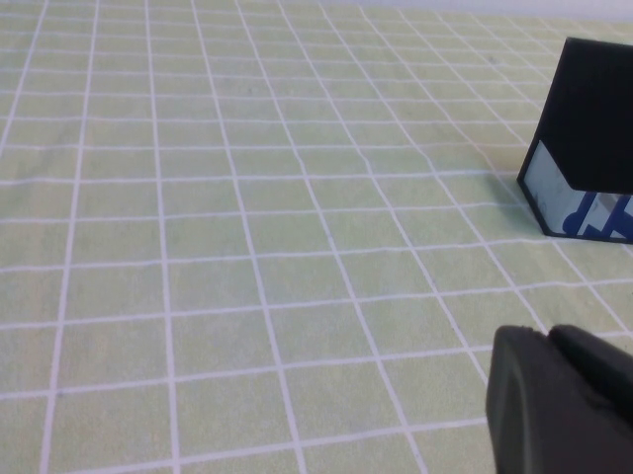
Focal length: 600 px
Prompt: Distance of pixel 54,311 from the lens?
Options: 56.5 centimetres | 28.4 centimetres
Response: 28.4 centimetres

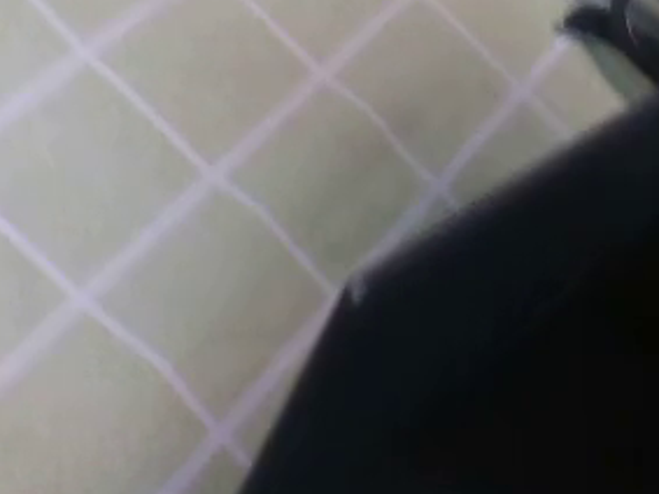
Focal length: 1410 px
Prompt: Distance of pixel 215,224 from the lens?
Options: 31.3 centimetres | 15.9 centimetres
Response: 31.3 centimetres

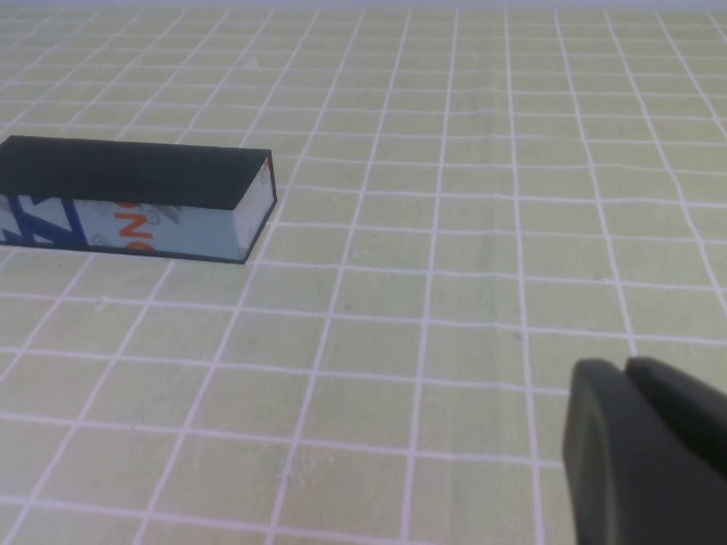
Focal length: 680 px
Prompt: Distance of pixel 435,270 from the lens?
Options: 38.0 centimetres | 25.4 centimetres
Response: 38.0 centimetres

